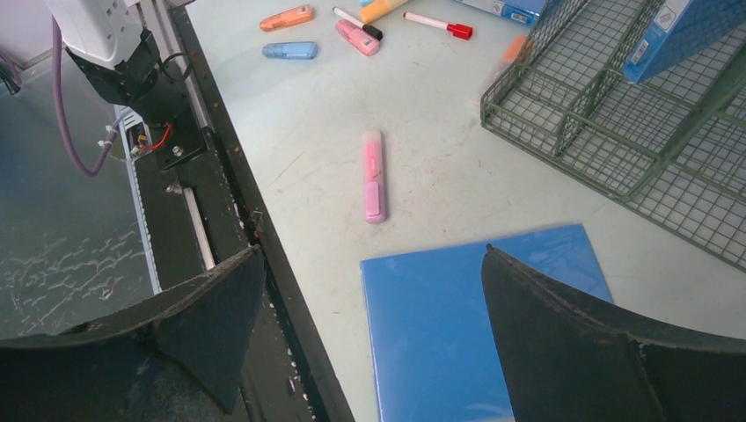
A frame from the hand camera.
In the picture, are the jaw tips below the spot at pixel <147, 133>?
yes
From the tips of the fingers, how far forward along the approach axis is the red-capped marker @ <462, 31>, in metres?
approximately 0.418 m
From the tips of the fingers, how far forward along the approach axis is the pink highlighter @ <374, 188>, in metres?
approximately 0.207 m
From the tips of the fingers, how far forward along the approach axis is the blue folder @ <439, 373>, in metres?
approximately 0.020 m
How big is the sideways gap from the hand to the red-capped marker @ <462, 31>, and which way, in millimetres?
117 mm right
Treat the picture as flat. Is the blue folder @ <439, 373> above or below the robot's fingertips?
below
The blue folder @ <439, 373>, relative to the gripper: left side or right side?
right
